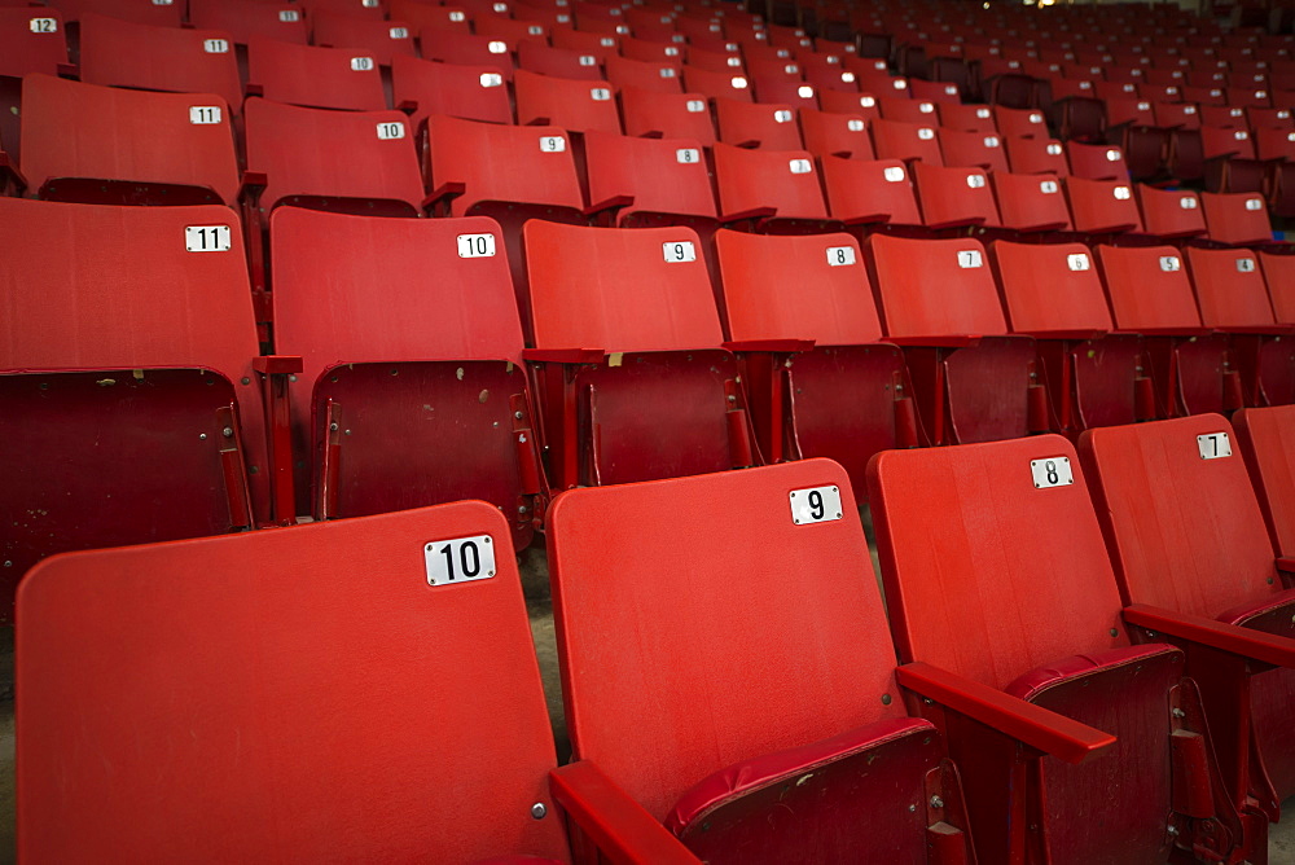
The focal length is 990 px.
Q1. Could you tell me the width of the red armrest near (1006, 712)?
Options: 0.03m | 0.05m
A1. 0.05m

Q2. Tell me the distance between the seat backrest near (715, 623) and the red armrest near (1006, 712).
Options: 1.88m | 0.67m | 1.12m | 0.40m
A2. 0.40m

Q3. Hey, how wide's the seat backrest near (715, 623)?
Options: 0.46m | 0.28m
A3. 0.46m

